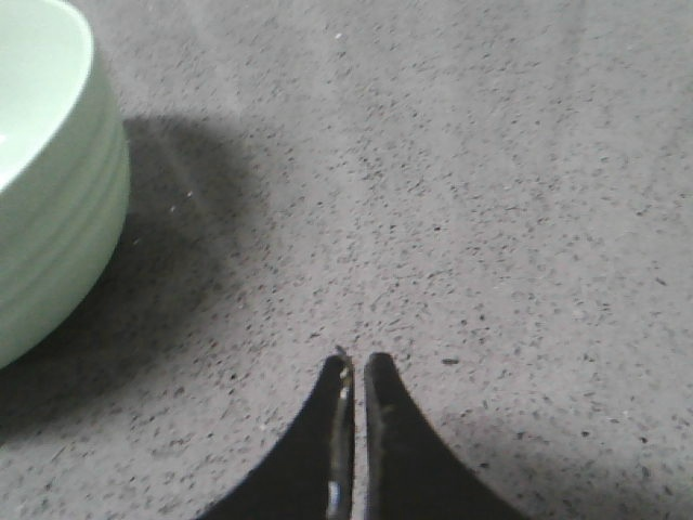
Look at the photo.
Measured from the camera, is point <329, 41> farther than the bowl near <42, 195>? yes
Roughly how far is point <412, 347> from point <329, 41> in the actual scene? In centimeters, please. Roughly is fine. 23 centimeters
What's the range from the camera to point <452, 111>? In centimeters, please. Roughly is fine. 29 centimeters
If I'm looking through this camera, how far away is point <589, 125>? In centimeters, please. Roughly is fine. 26 centimeters
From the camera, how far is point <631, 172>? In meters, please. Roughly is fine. 0.24 meters
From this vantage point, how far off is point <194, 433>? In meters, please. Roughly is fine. 0.20 meters
